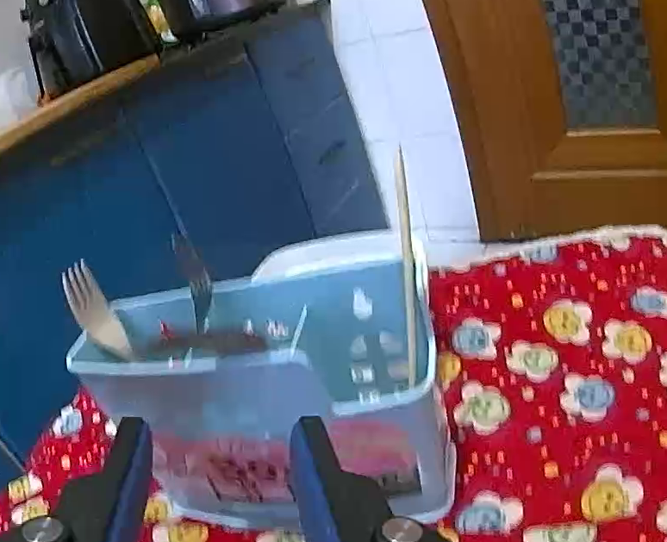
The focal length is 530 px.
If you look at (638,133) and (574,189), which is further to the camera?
(574,189)

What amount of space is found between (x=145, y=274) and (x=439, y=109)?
94.5cm

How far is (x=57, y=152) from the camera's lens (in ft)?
2.218

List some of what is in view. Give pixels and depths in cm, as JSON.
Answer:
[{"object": "holder", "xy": [260, 382], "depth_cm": 22.7}, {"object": "wooden fork", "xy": [101, 315], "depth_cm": 29.7}, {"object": "metal fork", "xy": [193, 277], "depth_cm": 26.9}, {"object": "chopstick", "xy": [407, 259], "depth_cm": 25.0}]

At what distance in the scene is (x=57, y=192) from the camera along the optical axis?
0.680 m

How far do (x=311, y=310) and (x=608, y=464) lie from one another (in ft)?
0.656

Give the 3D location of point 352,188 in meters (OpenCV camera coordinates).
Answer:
(0.055, -0.229, 1.464)

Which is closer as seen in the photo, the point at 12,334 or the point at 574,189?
the point at 12,334

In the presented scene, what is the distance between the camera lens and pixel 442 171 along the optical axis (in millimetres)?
1509

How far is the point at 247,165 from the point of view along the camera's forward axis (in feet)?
3.499

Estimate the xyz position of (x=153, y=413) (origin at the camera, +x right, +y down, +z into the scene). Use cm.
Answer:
(-9.2, 7.5, 25.7)

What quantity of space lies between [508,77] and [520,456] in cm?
115.9

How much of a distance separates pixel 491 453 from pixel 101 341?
250 mm

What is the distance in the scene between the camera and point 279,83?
116.8 centimetres

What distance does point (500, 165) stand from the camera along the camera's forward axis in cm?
138.1

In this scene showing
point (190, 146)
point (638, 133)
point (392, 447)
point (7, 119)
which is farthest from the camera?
point (638, 133)

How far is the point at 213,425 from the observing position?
0.249 metres

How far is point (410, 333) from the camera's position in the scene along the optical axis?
10.32 inches
